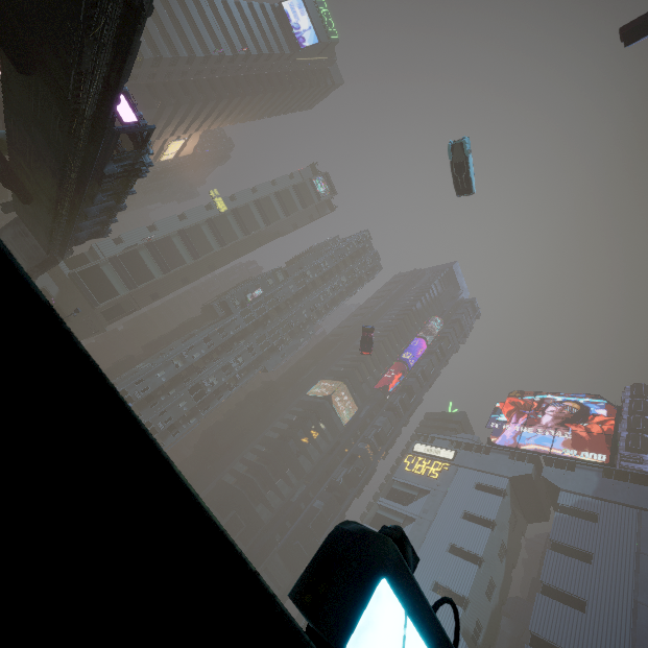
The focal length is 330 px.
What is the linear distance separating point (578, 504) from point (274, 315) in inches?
2318

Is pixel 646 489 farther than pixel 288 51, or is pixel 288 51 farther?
pixel 288 51

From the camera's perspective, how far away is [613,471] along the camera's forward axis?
50.9m

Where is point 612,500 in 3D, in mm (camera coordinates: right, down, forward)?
(41194, 25254, 47456)

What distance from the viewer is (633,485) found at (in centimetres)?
4779

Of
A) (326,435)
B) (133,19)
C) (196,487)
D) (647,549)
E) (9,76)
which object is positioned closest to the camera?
(133,19)

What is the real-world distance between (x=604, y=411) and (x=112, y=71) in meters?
79.7

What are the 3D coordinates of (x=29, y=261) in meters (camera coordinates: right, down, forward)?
(-28.73, -6.10, 32.87)

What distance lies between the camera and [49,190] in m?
20.4

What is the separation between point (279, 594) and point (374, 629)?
248ft

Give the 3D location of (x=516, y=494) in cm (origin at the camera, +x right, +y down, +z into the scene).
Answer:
(3394, 3011, 5884)

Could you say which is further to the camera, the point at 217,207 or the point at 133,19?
the point at 217,207

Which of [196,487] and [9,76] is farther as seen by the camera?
[196,487]

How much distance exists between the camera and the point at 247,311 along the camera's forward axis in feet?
207

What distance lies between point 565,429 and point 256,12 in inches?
3810

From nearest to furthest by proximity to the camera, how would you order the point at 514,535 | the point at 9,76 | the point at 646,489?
the point at 9,76 < the point at 646,489 < the point at 514,535

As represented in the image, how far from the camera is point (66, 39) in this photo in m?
10.9

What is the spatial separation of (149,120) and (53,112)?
54.1m

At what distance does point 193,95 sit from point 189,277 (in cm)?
3226

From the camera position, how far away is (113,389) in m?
0.73

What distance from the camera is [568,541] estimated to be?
1796 inches

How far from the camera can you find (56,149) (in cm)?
1632

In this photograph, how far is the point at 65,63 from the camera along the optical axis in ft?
38.5
